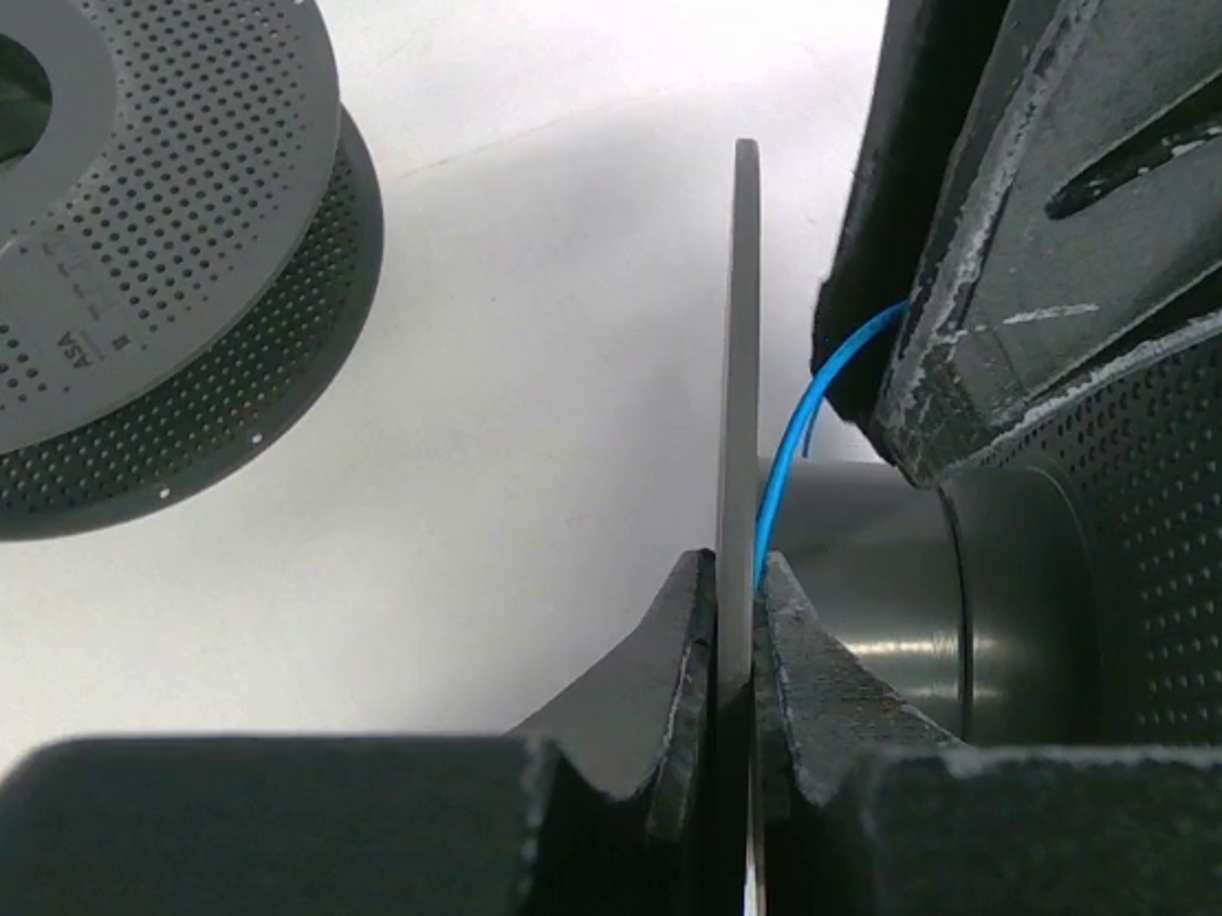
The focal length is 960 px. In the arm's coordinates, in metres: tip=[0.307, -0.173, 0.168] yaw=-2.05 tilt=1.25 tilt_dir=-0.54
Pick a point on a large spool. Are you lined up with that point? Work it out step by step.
Large spool: at (95, 227)
Going straight down, the gripper lands at: (672, 695)
Error right in the image ≈ -0.153 m
Error up in the image ≈ 0.102 m
Image right, in the arm's axes = (cos(yaw), sin(yaw)) = (cos(-2.05), sin(-2.05)) = (-0.461, -0.887)
Image up, in the arm's axes = (-sin(yaw), cos(yaw)) = (0.887, -0.461)
Move = error right × image right + error up × image up = -0.153 × (-0.461, -0.887) + 0.102 × (0.887, -0.461) = (0.161, 0.089) m
Target = tip + move = (0.307, -0.173) + (0.161, 0.089) = (0.468, -0.084) m
Distance to move = √(0.161² + 0.089²) = 0.184 m
Lined up (within 0.02 m)? 0.184 ≥ 0.02, so no
